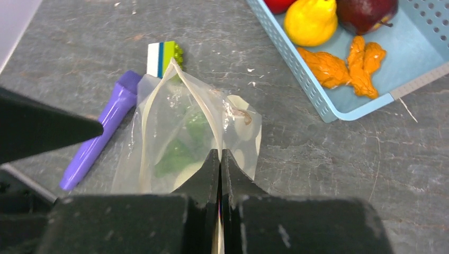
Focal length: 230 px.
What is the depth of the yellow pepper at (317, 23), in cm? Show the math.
True size: about 7.4 cm
Endpoints: (284, 23), (337, 23)
Size in the image = 337 - 284 = 53 px
Distance = focal length * true size / size in the image = 230 * 7.4 / 53 = 32.1 cm
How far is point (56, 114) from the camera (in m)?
0.163
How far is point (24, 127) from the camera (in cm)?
15.4
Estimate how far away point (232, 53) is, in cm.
39.6
